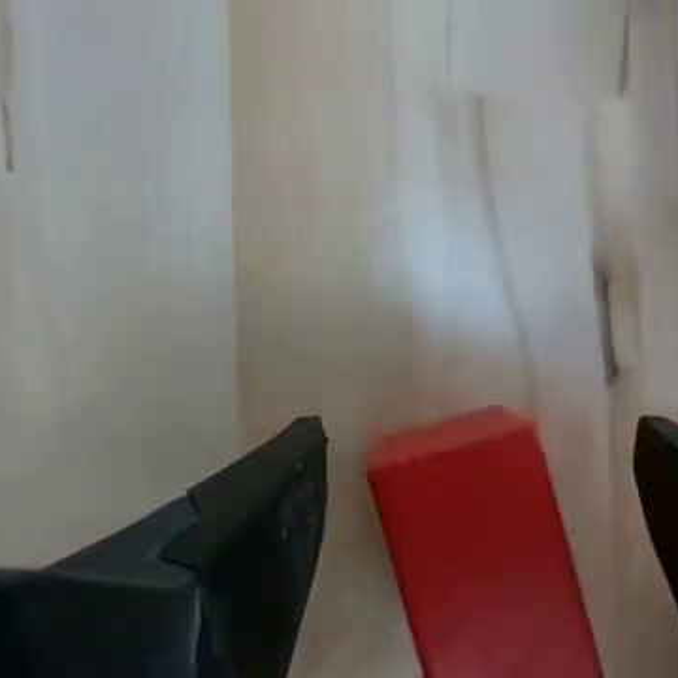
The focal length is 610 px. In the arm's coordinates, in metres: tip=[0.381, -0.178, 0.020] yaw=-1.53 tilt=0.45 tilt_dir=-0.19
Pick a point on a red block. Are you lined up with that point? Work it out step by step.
Red block: pixel (479, 548)
Going straight down, the gripper lands at: (480, 448)
Error right in the image ≈ -0.002 m
Error up in the image ≈ -0.016 m
Image right, in the arm's axes = (cos(yaw), sin(yaw)) = (cos(-1.53), sin(-1.53)) = (0.041, -0.999)
Image up, in the arm's axes = (-sin(yaw), cos(yaw)) = (0.999, 0.041)
Move = error right * image right + error up * image up = -0.002 * (0.041, -0.999) + (-0.016) * (0.999, 0.041) = (-0.016, 0.001) m
Target = tip + move = (0.381, -0.178) + (-0.016, 0.001) = (0.365, -0.177) m
Length of the move = sqrt((-0.016)^2 + 0.001^2) = 0.016 m
Lined up (within 0.02 m)? 0.016 < 0.02, so yes
